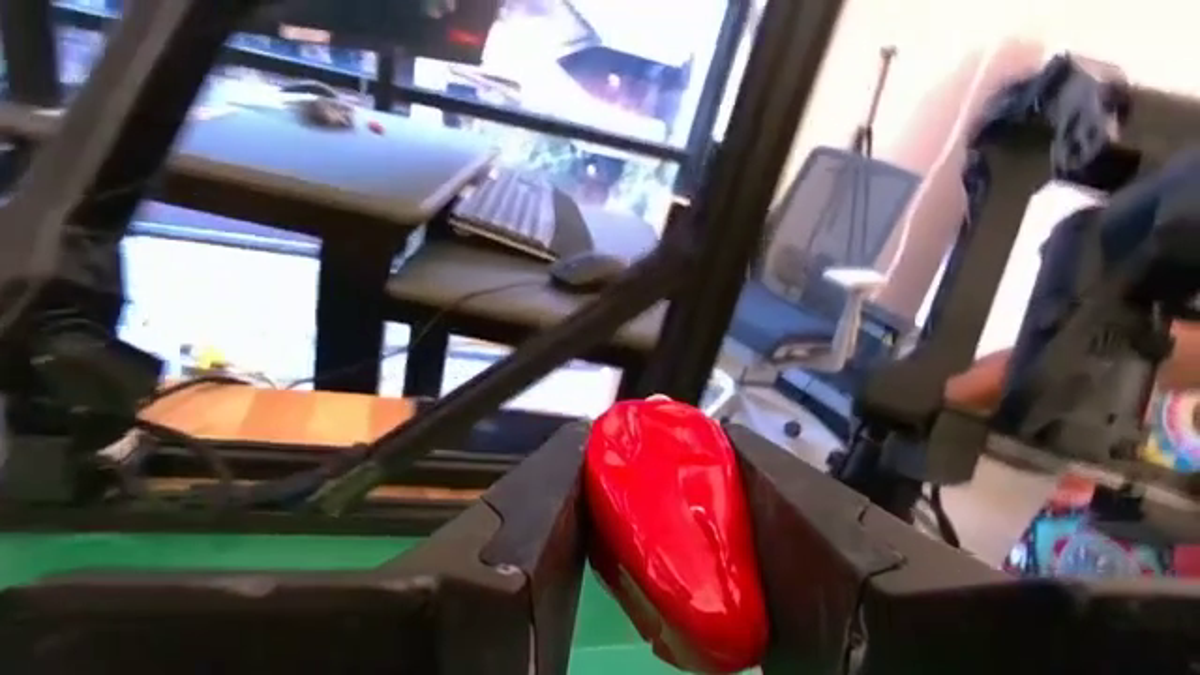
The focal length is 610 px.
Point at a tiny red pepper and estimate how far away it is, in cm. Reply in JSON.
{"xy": [670, 535], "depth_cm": 8.2}
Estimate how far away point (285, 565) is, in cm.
36.6
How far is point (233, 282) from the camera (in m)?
2.372
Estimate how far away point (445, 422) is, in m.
0.383
